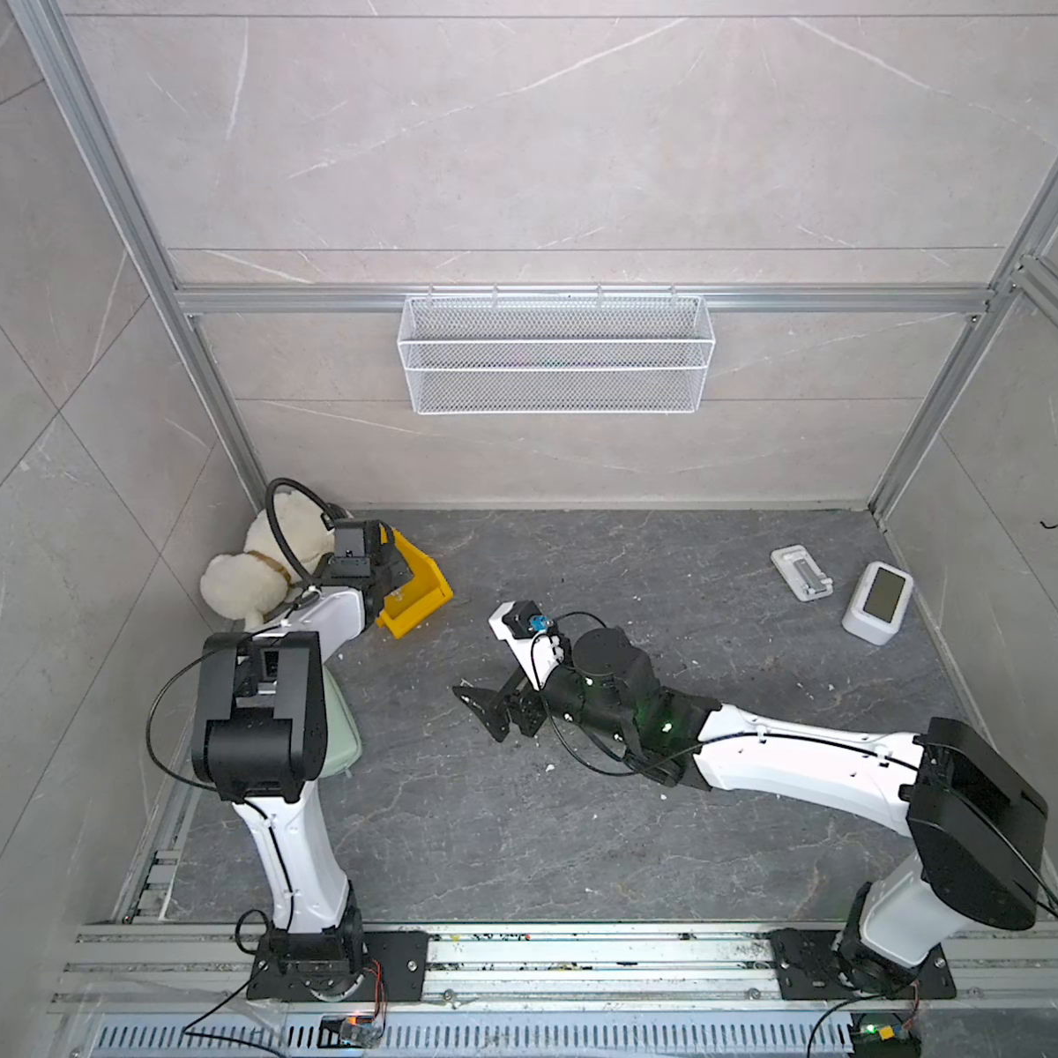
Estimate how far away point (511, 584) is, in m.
1.122
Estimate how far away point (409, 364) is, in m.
0.900
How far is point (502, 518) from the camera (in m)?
1.221
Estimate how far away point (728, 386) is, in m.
1.063
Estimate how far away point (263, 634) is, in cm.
56.0
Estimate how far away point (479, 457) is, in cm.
118.2
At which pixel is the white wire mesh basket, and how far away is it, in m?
(466, 361), 0.905 m
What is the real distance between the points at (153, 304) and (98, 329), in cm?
12.8
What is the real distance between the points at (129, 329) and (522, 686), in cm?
72.5
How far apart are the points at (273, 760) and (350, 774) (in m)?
0.391
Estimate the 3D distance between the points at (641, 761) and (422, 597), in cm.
55.1
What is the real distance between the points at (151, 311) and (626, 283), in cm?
68.0
